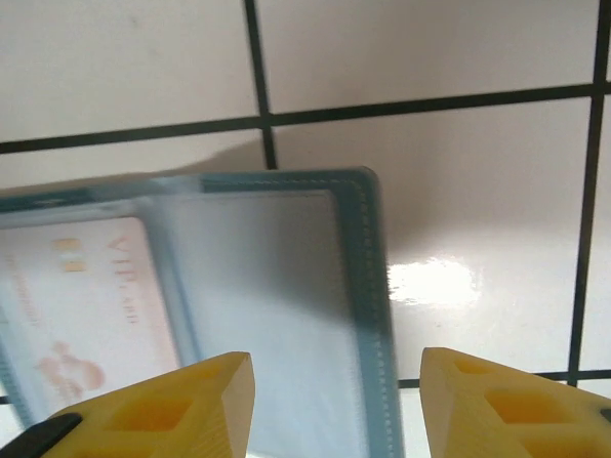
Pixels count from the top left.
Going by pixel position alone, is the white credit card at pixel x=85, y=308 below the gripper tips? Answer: No.
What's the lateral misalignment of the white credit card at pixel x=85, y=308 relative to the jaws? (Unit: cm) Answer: Seen from the wrist camera, the white credit card at pixel x=85, y=308 is offset from the fingertips by 8.5 centimetres left.
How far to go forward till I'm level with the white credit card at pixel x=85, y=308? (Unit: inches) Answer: Measured along the approach axis, the fingertips are short of the white credit card at pixel x=85, y=308 by 1.6 inches.
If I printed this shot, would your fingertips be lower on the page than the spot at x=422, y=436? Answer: No.
